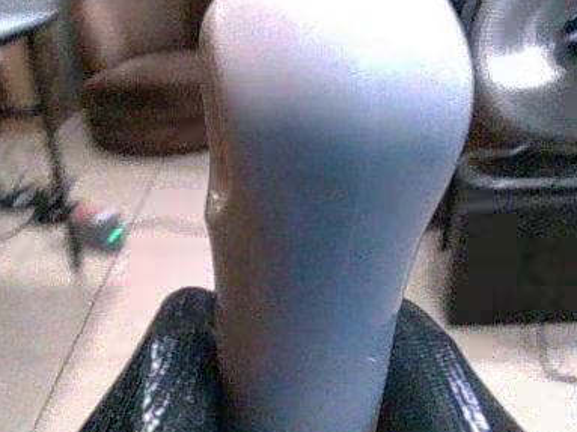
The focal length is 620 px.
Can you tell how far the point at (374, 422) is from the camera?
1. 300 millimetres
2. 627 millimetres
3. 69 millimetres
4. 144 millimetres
3. 69 millimetres
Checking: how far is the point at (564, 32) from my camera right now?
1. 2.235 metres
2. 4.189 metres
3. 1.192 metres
3. 1.192 metres
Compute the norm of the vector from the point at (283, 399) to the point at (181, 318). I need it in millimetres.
14 millimetres
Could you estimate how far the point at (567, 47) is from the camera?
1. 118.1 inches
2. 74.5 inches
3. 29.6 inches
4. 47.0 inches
4. 47.0 inches
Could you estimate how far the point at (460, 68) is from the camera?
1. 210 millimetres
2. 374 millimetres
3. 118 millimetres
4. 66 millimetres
4. 66 millimetres
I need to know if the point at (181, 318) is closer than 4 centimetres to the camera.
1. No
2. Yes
1. No
